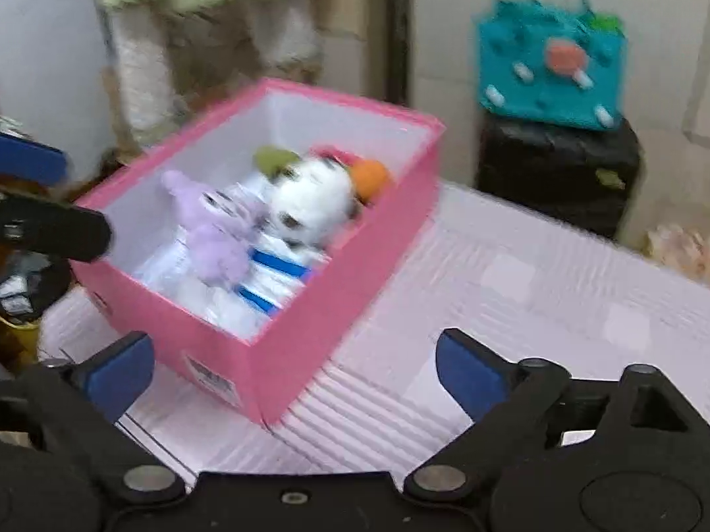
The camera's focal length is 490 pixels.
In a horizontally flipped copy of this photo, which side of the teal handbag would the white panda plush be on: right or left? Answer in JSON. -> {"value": "right"}
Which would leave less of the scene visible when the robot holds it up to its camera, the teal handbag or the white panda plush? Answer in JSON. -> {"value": "the teal handbag"}
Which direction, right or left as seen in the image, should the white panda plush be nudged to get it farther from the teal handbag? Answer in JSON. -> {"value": "left"}
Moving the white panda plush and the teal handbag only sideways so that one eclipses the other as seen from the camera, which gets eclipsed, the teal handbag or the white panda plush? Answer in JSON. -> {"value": "the teal handbag"}
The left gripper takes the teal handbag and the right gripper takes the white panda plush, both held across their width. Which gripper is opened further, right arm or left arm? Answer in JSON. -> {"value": "left arm"}
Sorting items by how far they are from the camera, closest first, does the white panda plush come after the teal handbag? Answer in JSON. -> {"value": "no"}
